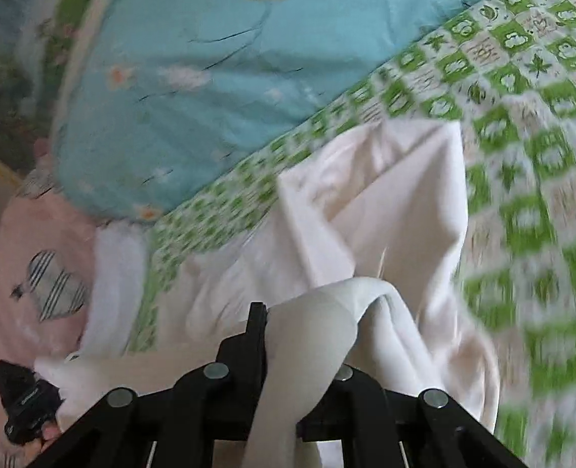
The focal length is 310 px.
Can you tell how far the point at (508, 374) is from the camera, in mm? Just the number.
137

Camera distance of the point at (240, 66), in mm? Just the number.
392

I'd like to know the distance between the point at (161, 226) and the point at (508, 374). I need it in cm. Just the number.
72.9

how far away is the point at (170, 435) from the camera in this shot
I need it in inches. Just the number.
2.1

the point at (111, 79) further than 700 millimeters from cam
No.

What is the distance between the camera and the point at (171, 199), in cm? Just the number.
66.3

